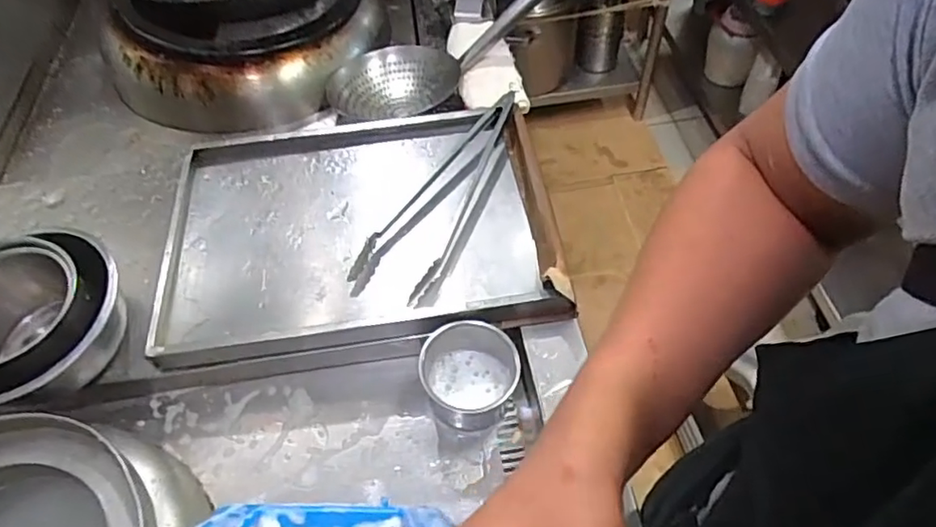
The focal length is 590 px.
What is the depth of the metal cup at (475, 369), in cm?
74.7
